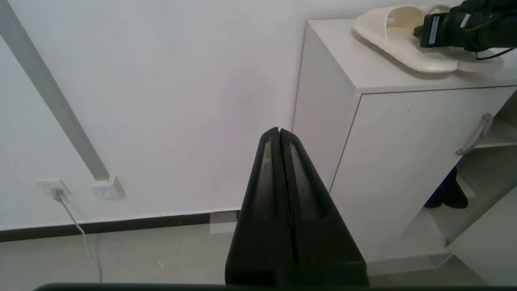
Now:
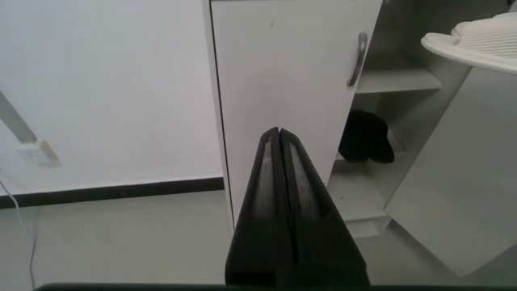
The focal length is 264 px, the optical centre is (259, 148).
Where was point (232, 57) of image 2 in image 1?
[360, 138]
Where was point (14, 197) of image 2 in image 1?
[79, 226]
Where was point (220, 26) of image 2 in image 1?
[361, 115]
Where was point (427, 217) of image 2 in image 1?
[501, 262]
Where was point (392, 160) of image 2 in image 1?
[465, 206]
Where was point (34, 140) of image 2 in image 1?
[107, 177]
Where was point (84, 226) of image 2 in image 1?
[145, 255]
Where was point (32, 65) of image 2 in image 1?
[121, 114]
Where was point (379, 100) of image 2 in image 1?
hidden
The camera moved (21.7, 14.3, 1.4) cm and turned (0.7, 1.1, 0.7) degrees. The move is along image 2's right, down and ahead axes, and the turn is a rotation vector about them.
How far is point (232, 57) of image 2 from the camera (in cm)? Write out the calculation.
Match in image 1: (360, 138)
Lens distortion: small
Corrected for the turn = (360, 138) rotated by (-0.7, -1.1, -0.7) degrees = (354, 140)
Disparity in x = 354 - 232 = 122 px
Pixels from centre = 354 - 259 = 95 px
Depth = (focal length × move right - pixels from centre × move ahead) / disparity = (264 × 21.7 - 95 × 1.4) / 122 = (5728.8 - 133) / 122 = 5595.8 / 122 = 45.9 cm
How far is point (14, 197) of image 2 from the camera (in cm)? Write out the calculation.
Match in image 1: (79, 226)
Lens distortion: small
Corrected for the turn = (79, 226) rotated by (-0.7, -1.1, -0.7) degrees = (72, 233)
Disparity in x = 72 - 14 = 58 px
Pixels from centre = 72 - 259 = -187 px
Depth = (focal length × move right - pixels from centre × move ahead) / disparity = (264 × 21.7 - (-187) × 1.4) / 58 = (5728.8 - (-261.8)) / 58 = 5990.6 / 58 = 103.3 cm
